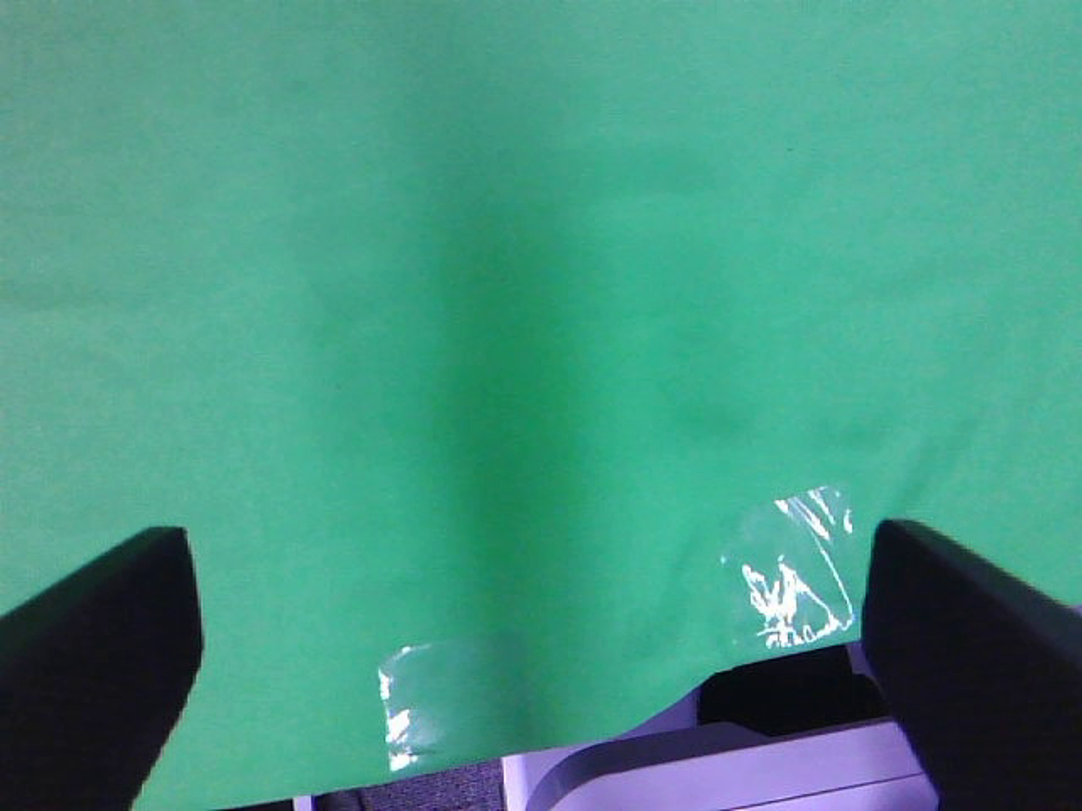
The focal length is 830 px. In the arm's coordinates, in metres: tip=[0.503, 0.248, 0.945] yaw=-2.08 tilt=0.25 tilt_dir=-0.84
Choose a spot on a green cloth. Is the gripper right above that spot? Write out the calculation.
Green cloth: at (452, 308)
Spot straight below the gripper: (482, 372)
Gap right in the picture ~ -0.013 m
Gap up in the picture ~ 0.027 m
Picture right, in the arm's axes = (cos(yaw), sin(yaw)) = (cos(-2.08), sin(-2.08)) = (-0.487, -0.873)
Picture up, in the arm's axes = (-sin(yaw), cos(yaw)) = (0.873, -0.487)
Move = gap right * picture right + gap up * picture up = -0.013 * (-0.487, -0.873) + 0.027 * (0.873, -0.487) = (0.030, -0.002) m
Goal = tip + move = (0.503, 0.248) + (0.030, -0.002) = (0.533, 0.246) m
Distance to move = sqrt(0.030**2 + (-0.002)**2) = 0.030 m
Lined up (within 0.02 m)? 0.030 >= 0.02, so no
